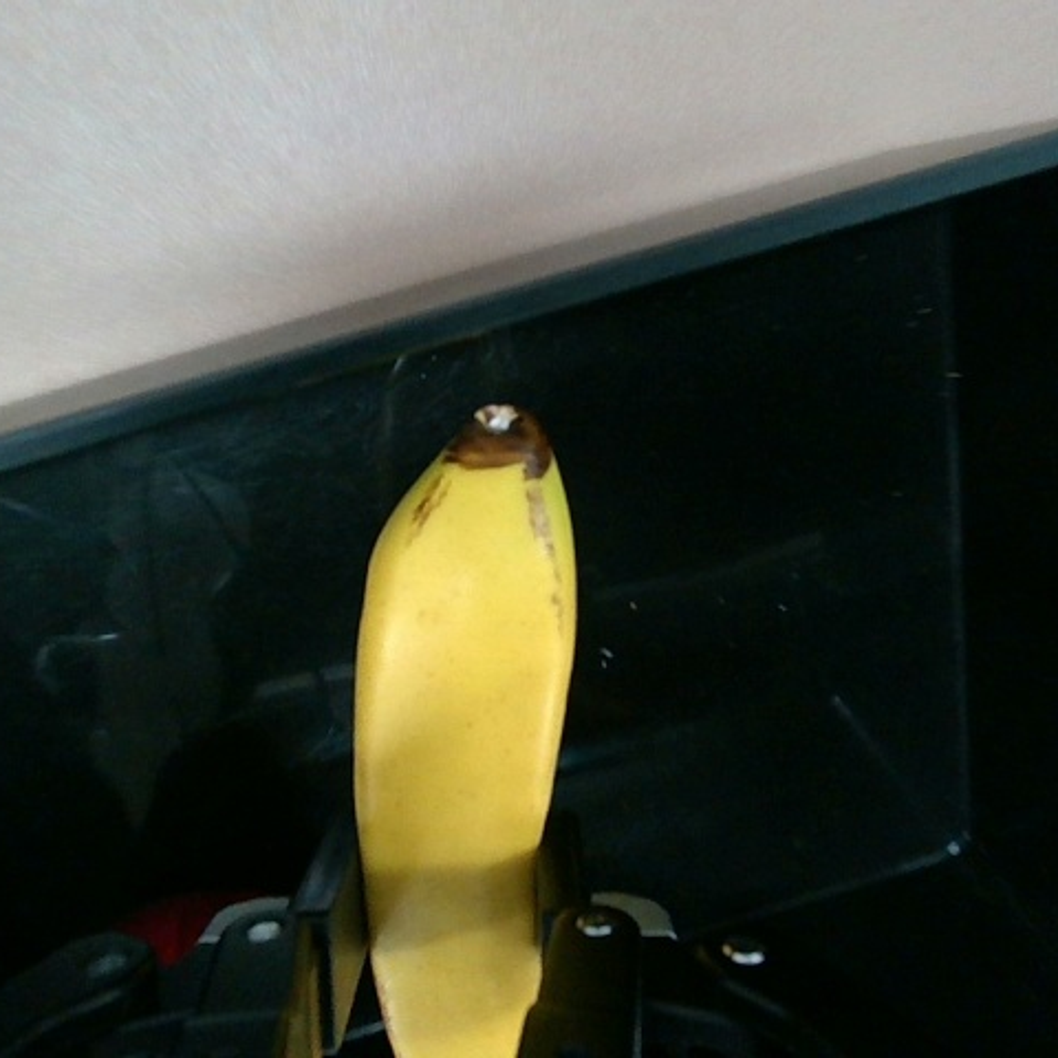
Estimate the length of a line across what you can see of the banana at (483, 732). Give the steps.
Real size: about 3.3 cm
Edge pixels: (356, 726), (558, 736)
Size in pixels = sqrt((558 - 356)^2 + (736 - 726)^2) = 202 px
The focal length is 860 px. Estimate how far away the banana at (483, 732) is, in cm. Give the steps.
Depth = focal length * real size / size in pixels = 860 * 3.3 / 202 = 14.0 cm
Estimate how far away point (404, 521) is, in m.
0.138
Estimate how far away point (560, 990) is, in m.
0.098
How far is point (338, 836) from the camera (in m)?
0.149
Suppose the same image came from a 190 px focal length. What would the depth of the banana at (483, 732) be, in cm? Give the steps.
Depth = focal length * real size / size in pixels = 190 * 3.3 / 202 = 3.1 cm
